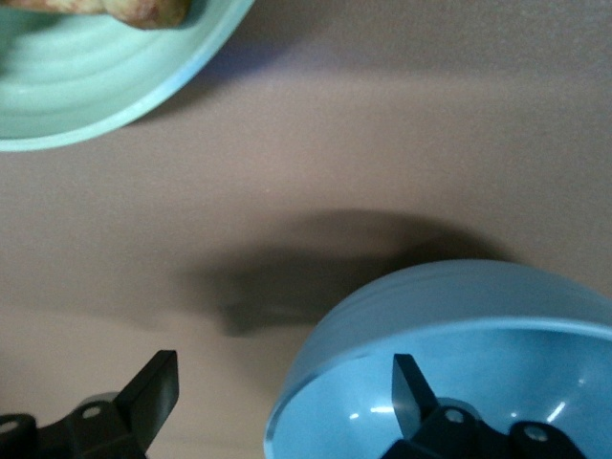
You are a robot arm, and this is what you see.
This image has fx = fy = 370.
Please report the left/right offset of the green bowl at (x=81, y=76) from the gripper. Round it. Tell me briefly. -> For the green bowl at (x=81, y=76): 6 cm left.
camera to the green bowl at (x=81, y=76) distance pls
Round it. Tell me briefly. -> The camera is 11 cm from the green bowl at (x=81, y=76).
